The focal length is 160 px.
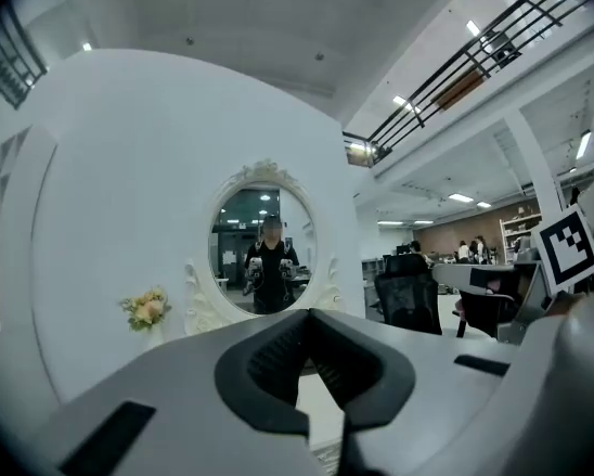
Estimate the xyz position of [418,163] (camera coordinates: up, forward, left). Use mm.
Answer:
(1193, 2079, -1945)

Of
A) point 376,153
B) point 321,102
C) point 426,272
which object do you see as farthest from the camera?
point 321,102

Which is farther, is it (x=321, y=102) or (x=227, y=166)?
(x=321, y=102)

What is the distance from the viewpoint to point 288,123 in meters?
0.846

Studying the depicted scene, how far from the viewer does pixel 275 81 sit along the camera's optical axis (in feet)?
11.929

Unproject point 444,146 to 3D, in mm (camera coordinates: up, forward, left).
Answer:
(1277, 1599, -2076)

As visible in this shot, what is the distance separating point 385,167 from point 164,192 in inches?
128.60

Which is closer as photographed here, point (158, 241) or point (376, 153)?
point (158, 241)

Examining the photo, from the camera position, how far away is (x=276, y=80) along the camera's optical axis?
141.56 inches

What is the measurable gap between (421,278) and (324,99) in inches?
227.66

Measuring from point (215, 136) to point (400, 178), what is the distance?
295.3cm

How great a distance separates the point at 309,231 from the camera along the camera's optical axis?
0.782 metres

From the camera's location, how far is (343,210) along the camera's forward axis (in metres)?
0.867

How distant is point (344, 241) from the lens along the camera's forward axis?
2.752 ft

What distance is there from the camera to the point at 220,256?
0.677 meters

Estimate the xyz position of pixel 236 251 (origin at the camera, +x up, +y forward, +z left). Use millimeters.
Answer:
(-58, 704, 264)

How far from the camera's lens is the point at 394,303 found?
1143 millimetres

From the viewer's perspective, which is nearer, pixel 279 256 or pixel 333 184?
pixel 279 256

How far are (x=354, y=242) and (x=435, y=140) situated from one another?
2387 millimetres

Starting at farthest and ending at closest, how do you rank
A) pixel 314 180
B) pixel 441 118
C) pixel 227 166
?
pixel 441 118, pixel 314 180, pixel 227 166

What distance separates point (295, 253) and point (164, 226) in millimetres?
597

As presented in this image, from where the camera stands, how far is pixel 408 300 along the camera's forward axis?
3.638 feet

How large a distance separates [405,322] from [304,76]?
19.037ft
